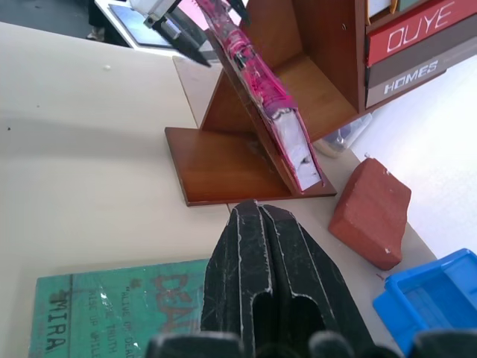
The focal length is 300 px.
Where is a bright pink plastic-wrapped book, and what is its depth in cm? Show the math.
Location: (276, 104)
Opposite edges: (250, 95), (278, 79)
Apparent span = √((278 − 250)² + (95 − 79)²) = 32 px
True span ≈ 2.7 cm
Depth = focal length × true span ÷ apparent span = 300 × 2.7 ÷ 32 = 25.3 cm
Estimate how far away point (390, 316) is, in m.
0.394
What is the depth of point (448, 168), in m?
0.728
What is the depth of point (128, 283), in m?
0.290
